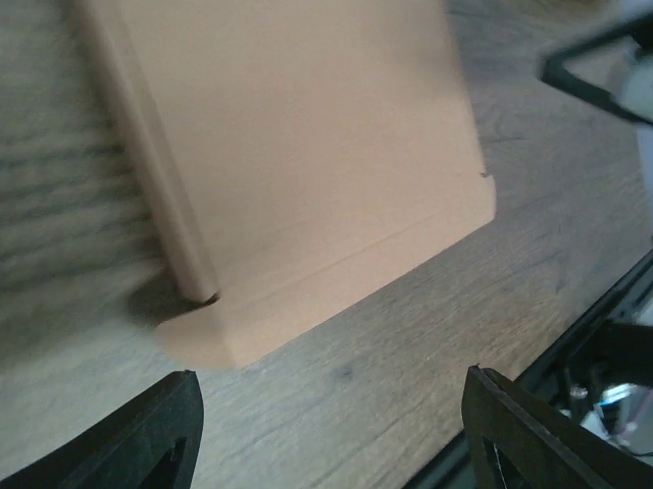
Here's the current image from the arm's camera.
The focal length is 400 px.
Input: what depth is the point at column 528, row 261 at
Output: roughly 14.1in
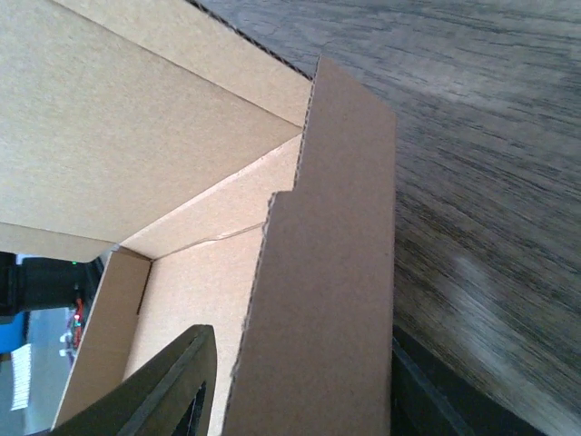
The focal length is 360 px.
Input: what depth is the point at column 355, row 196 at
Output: roughly 3.2in
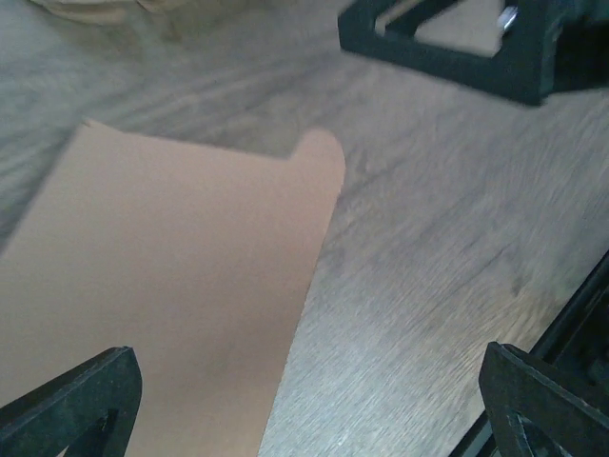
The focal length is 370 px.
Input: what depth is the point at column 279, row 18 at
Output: roughly 12.8in
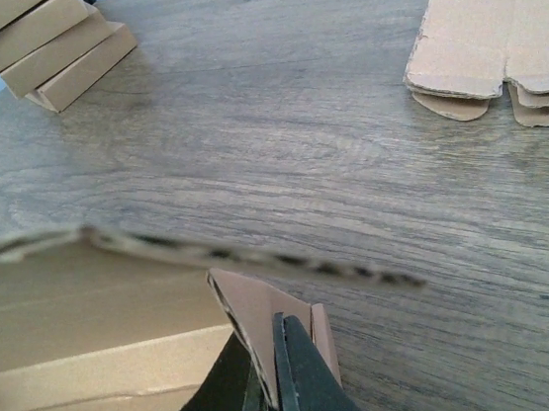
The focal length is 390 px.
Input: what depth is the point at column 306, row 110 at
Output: roughly 11.7in
